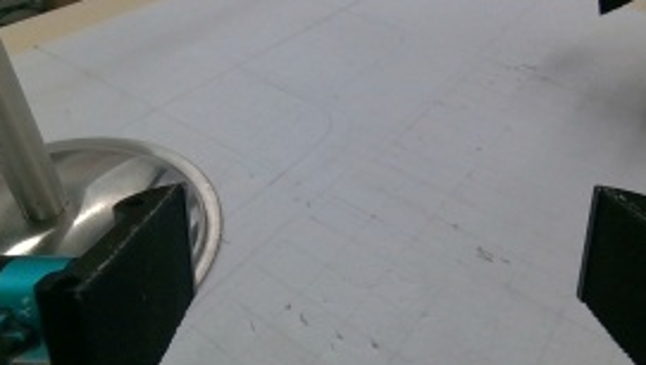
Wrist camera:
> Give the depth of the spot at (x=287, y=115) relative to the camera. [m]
About 0.325 m from the camera.
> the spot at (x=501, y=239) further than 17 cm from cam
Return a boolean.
true
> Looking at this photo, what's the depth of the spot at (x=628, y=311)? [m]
It's roughly 0.086 m from the lens.
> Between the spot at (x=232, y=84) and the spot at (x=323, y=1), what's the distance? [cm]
Estimated: 16.1 cm.
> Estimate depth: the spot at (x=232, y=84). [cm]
The spot at (x=232, y=84) sits about 35.0 cm away.
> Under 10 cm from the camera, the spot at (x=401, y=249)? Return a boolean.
false
